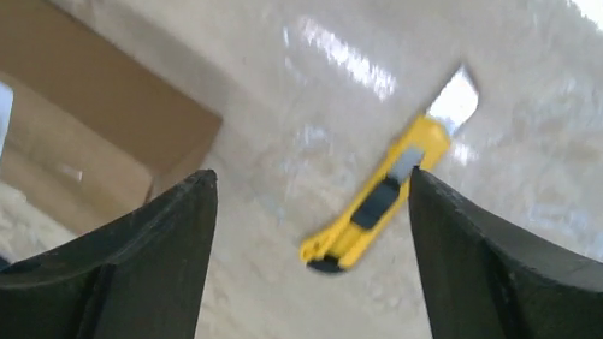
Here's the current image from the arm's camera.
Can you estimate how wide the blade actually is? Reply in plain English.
Side to side, the width of the blade is about 2.6 centimetres.
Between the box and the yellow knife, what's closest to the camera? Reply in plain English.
Of the box and the yellow knife, the shallower in depth is the box.
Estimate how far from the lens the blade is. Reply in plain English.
The blade has a depth from the camera of 24.3 centimetres.
